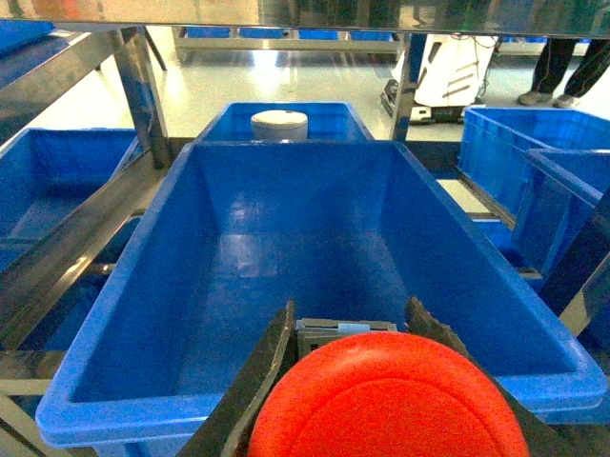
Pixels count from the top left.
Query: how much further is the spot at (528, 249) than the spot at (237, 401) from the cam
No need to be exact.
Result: 61 cm
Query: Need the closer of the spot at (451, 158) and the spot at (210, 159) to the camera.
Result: the spot at (210, 159)
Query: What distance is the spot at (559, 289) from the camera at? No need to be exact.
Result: 41 cm
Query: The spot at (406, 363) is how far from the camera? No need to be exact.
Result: 6 cm
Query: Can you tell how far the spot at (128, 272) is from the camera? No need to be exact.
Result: 33 cm
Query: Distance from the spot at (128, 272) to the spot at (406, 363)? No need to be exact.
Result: 32 cm
